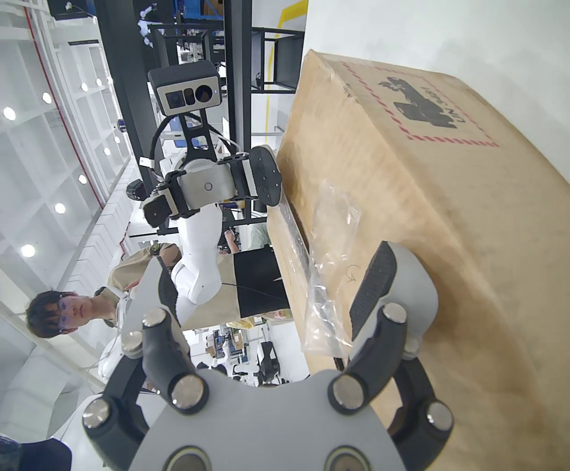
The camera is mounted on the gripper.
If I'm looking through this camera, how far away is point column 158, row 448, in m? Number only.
0.049
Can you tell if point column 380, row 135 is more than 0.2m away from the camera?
no
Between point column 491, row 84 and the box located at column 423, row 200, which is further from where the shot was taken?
point column 491, row 84
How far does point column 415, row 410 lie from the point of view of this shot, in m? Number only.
0.065
